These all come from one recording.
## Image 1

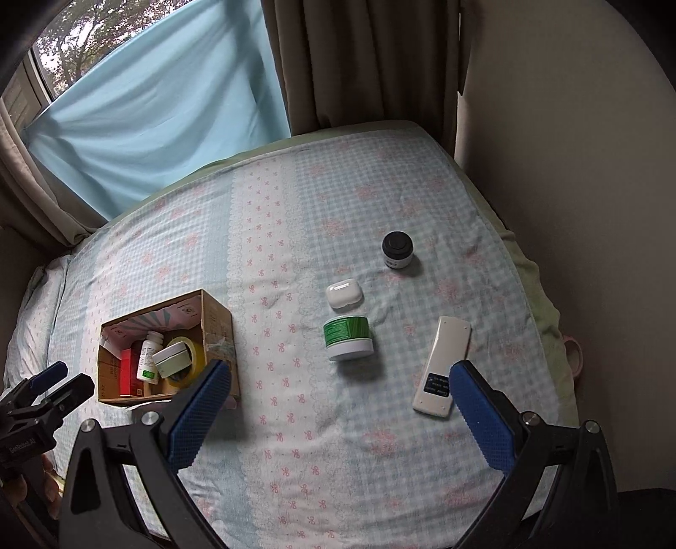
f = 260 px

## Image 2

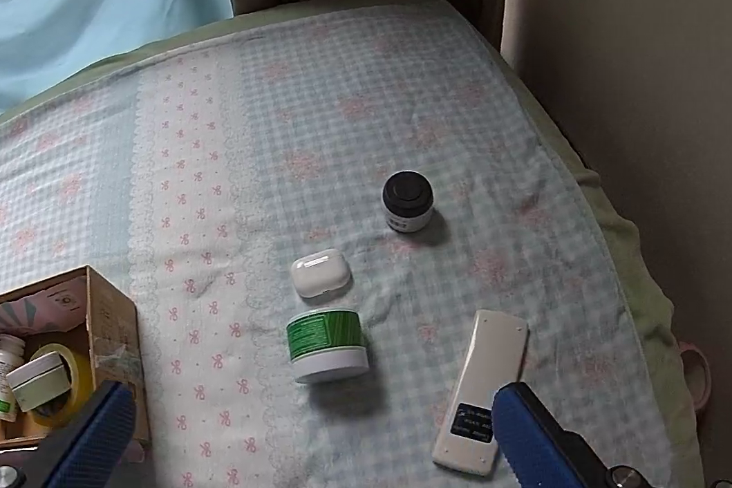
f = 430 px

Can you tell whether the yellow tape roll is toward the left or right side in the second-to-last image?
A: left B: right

A: left

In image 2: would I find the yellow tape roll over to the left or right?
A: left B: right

A: left

